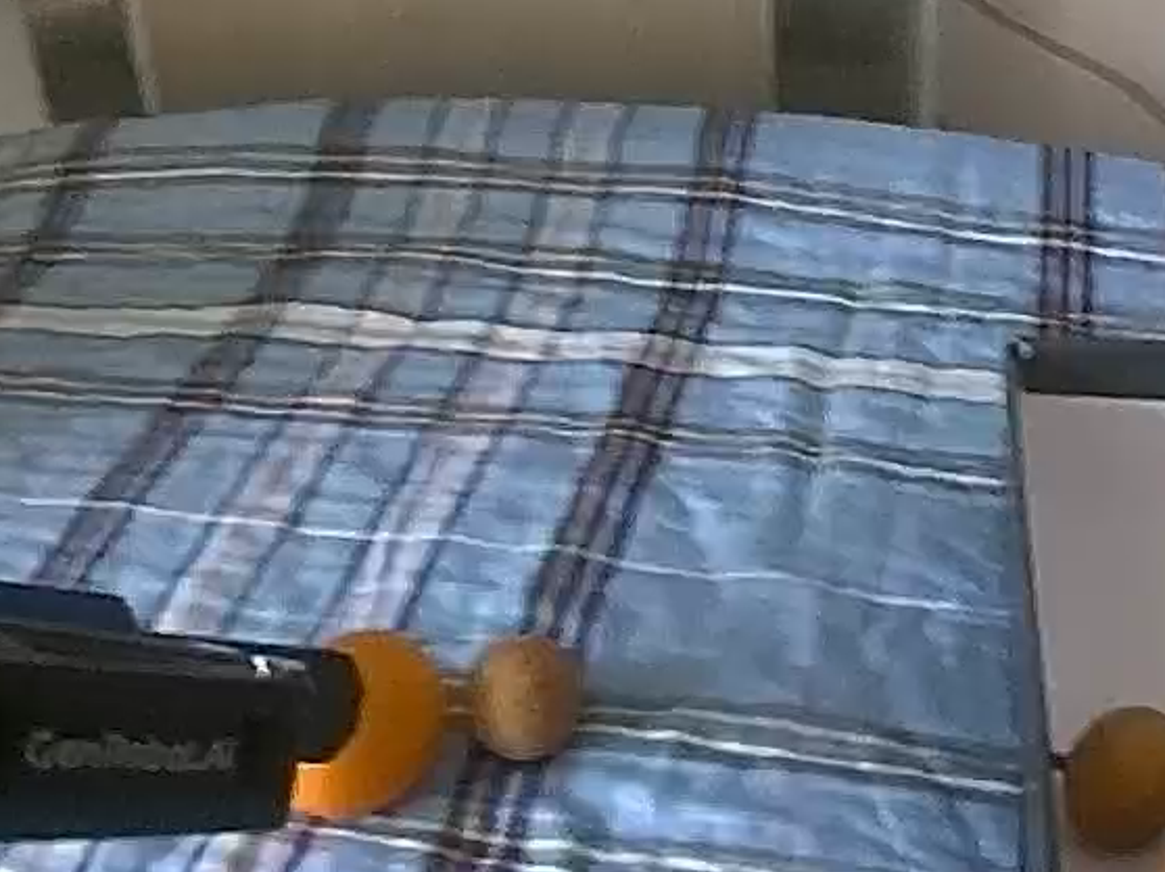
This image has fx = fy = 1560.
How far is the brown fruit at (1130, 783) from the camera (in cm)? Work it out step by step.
Physical size ≈ 2.5 cm
Edges: (1130, 706), (1130, 852)
Size in the image = 852 − 706 = 146 px
Distance = focal length × physical size / size in the image = 1560 × 2.5 / 146 = 26.7 cm
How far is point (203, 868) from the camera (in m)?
0.280
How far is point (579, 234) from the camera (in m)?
0.464
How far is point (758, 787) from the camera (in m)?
0.290
